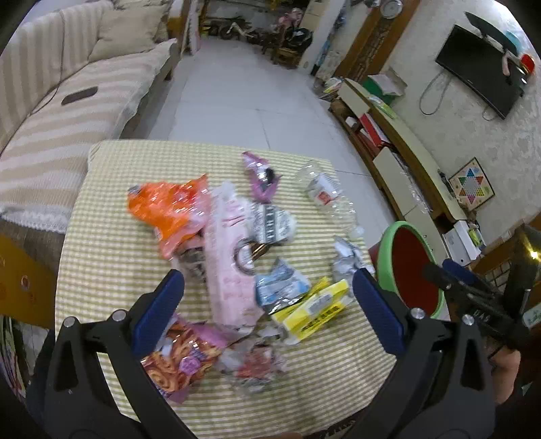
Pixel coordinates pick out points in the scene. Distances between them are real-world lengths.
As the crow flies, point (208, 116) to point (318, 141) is 0.80 m.
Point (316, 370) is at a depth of 0.22 m.
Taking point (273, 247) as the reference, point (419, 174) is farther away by 0.70 m.
